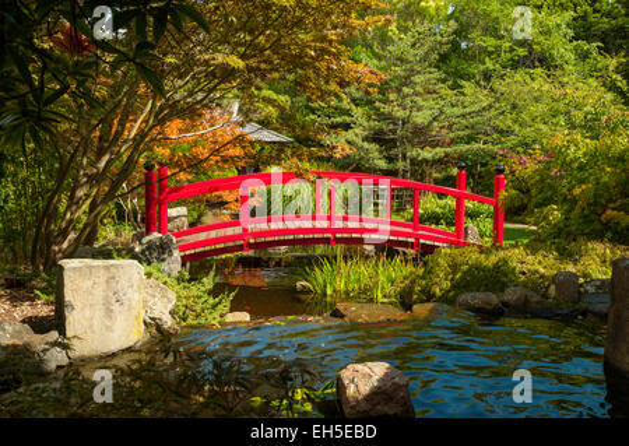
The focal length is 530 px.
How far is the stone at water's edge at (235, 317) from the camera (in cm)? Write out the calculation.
Edge pixels: (223, 317), (251, 317)
Physical span ≈ 34.5 cm
Span in pixels = 251 - 223 = 28 px
Distance = focal length * physical span / span in pixels = 530 * 34.5 / 28 = 653.0 cm
